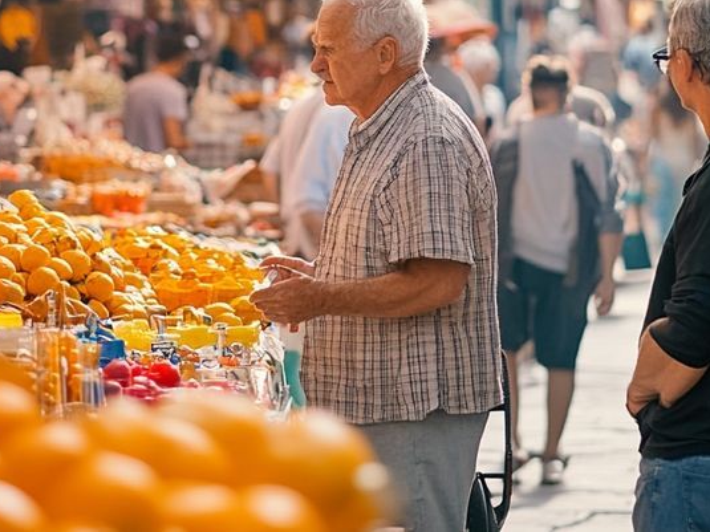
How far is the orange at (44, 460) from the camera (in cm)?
199.9
